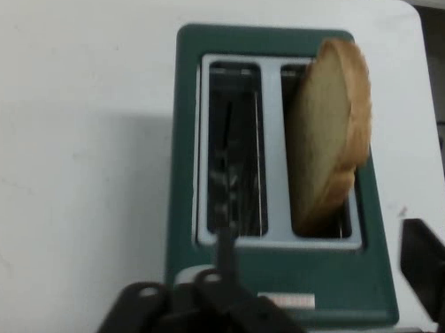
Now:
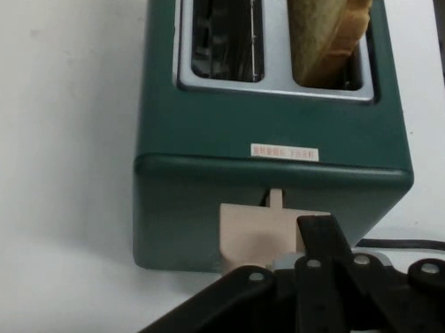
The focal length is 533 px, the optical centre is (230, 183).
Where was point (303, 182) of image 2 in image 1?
[303, 325]
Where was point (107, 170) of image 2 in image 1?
[140, 279]
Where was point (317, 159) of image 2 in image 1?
[313, 305]
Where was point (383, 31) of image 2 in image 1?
[369, 180]
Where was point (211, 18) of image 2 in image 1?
[227, 149]
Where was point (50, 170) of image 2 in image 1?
[92, 282]
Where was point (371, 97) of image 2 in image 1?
[359, 245]
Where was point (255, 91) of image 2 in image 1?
[260, 245]
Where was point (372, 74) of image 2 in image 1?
[360, 222]
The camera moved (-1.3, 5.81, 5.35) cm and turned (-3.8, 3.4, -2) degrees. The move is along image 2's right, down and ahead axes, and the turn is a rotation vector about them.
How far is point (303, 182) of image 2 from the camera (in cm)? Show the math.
Match in image 1: (303, 325)
Lens distortion: small
Without the rotation = (303, 325) rotated by (3.8, -3.4, 2) degrees = (266, 289)
Shift in y = 289 − 182 = 107 px
Pixels from centre = 289 − 183 = 106 px
Depth = (focal length × move down − pixels from centre × move ahead) ÷ shift = (533 × 5.81 − 106 × 5.35) ÷ 107 = (3096.73 − 567.1) ÷ 107 = 2529.63 ÷ 107 = 23.6 cm
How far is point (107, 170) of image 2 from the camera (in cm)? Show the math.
Match in image 1: (140, 279)
Lens distortion: small
Without the rotation = (140, 279) rotated by (3.8, -3.4, 2) degrees = (105, 240)
Shift in y = 240 − 170 = 70 px
Pixels from centre = 240 − 183 = 57 px
Depth = (focal length × move down − pixels from centre × move ahead) ÷ shift = (533 × 5.81 − 57 × 5.35) ÷ 70 = (3096.73 − 304.95) ÷ 70 = 2791.78 ÷ 70 = 39.9 cm
